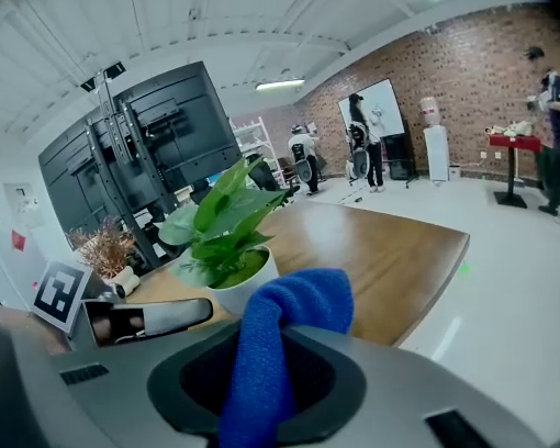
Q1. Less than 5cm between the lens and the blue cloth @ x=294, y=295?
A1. no

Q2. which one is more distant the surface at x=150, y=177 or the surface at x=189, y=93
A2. the surface at x=189, y=93

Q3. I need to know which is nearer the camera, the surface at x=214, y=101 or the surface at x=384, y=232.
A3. the surface at x=384, y=232

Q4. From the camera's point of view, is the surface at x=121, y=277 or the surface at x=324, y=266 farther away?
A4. the surface at x=121, y=277

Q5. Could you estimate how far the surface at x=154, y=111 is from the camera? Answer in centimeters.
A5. 57.9cm

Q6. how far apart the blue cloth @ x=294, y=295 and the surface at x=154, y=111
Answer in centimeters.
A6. 95.6cm

